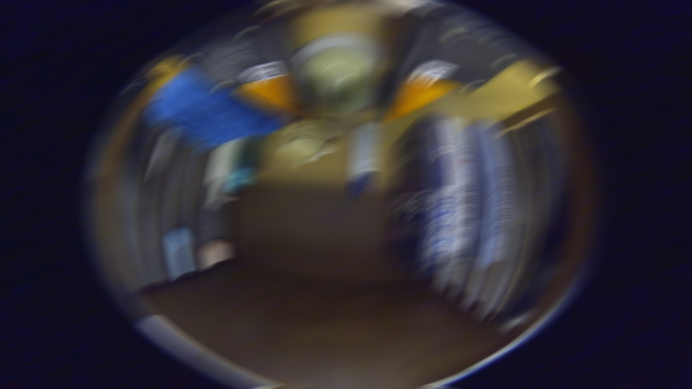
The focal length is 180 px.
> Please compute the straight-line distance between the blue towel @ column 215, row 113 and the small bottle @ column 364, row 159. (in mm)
228 millimetres
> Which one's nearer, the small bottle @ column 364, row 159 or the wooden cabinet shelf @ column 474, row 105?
the wooden cabinet shelf
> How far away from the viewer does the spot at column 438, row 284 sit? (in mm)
308 millimetres
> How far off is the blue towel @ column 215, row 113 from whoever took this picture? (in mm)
150 millimetres
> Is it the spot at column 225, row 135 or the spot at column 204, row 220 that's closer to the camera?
the spot at column 225, row 135
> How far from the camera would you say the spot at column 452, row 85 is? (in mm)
65 millimetres
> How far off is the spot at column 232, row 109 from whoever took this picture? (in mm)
148 millimetres
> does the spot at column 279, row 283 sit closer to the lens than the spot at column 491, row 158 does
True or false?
false
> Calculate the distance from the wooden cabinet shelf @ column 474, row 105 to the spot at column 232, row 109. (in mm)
306 millimetres
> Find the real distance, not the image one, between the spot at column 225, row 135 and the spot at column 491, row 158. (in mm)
397 millimetres
